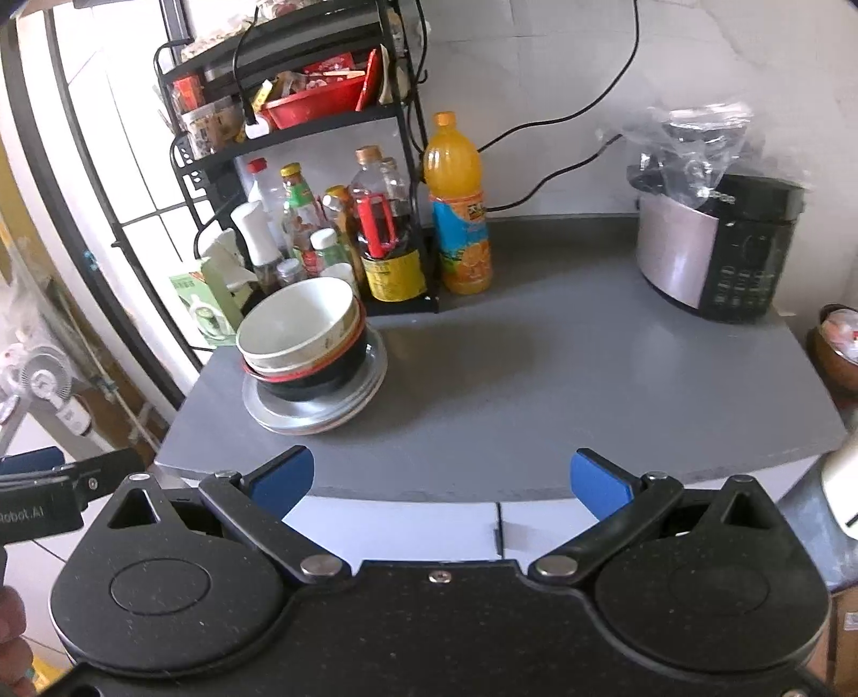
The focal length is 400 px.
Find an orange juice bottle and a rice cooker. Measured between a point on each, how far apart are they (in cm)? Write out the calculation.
Orange juice bottle: pixel (459, 214), depth: about 54.9 cm
Rice cooker: pixel (719, 247), depth: about 42.0 cm
Offset across the image: about 34.7 cm
Depth offset = 54.9 - 42.0 = 12.9 cm
Total distance = sqrt(offset across the image^2 + depth offset^2) = sqrt(34.7^2 + 12.9^2) = 37.0 cm
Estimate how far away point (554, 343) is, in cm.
54.5
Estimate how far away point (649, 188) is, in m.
0.463
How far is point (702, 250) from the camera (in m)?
0.446
